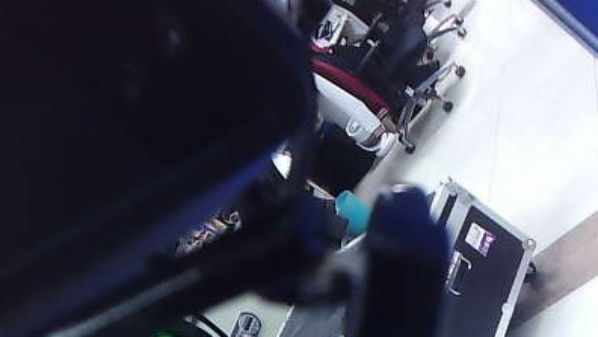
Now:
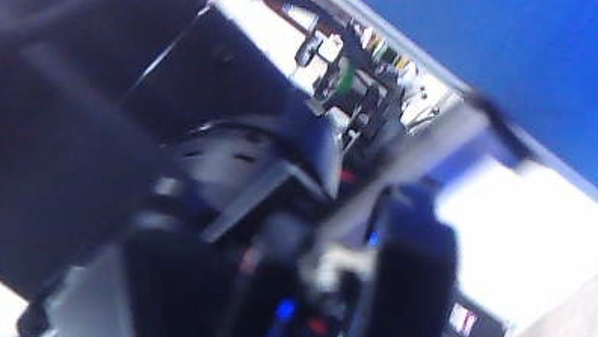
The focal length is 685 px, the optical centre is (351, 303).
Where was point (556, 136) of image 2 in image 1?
out of view
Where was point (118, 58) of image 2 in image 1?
out of view
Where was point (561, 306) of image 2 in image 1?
[583, 225]
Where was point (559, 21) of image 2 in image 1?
out of view
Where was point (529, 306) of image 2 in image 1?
[550, 225]
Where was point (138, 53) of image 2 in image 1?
out of view
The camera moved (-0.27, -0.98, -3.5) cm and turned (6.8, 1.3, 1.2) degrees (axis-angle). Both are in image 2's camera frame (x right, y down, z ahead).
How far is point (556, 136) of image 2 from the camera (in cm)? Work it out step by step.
Same point in image 1: out of view, so can't triangulate
Depth by eye ≈ 45.8 cm
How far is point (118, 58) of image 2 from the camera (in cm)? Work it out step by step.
Same point in image 1: out of view, so can't triangulate
Depth by eye ≈ 18.9 cm
